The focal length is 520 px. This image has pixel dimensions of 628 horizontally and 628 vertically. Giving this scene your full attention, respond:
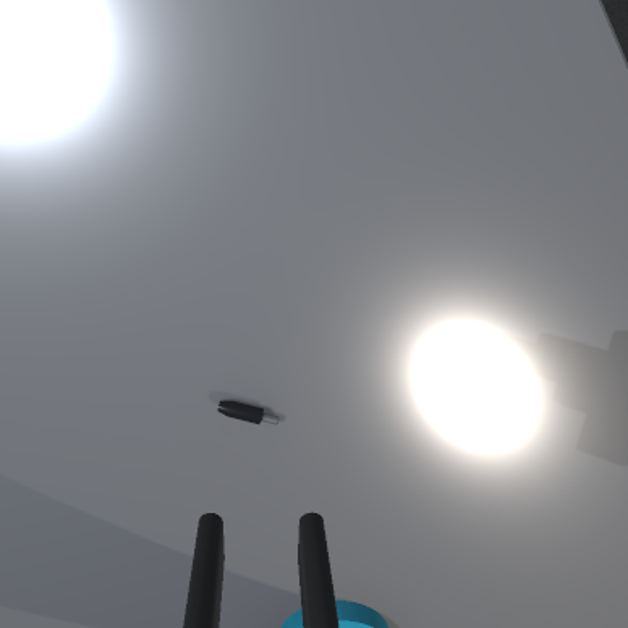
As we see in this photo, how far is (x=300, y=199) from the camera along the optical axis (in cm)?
26.8

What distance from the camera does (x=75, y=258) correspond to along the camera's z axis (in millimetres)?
270

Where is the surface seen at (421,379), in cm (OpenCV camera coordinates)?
(6.3, 4.0, 31.5)

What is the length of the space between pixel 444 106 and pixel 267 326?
14.0cm

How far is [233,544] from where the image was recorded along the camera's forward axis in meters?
0.358

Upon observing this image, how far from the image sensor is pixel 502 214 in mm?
280

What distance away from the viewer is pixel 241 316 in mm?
290

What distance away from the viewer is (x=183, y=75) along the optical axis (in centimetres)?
24.2

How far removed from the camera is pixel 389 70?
250mm

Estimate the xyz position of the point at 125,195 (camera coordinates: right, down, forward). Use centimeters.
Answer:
(-9.6, -6.0, 26.0)

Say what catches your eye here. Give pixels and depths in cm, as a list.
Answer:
- plug (246, 411): 30.4 cm

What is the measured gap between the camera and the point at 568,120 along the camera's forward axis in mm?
265
